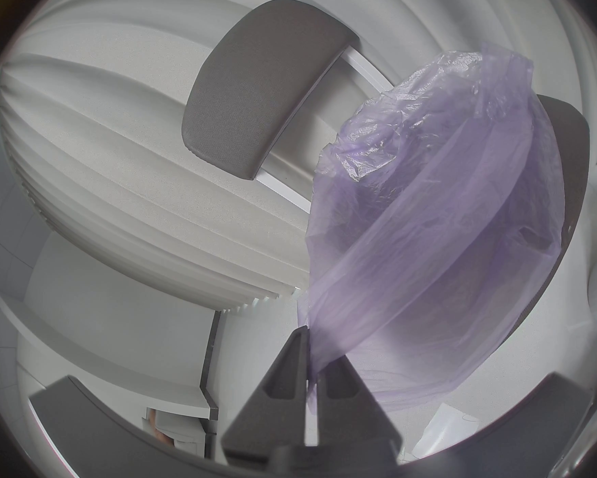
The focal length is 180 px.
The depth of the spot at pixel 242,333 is 152.2 cm.
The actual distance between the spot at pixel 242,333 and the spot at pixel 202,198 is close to 146.2 cm.
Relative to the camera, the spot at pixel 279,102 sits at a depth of 27.9 cm.
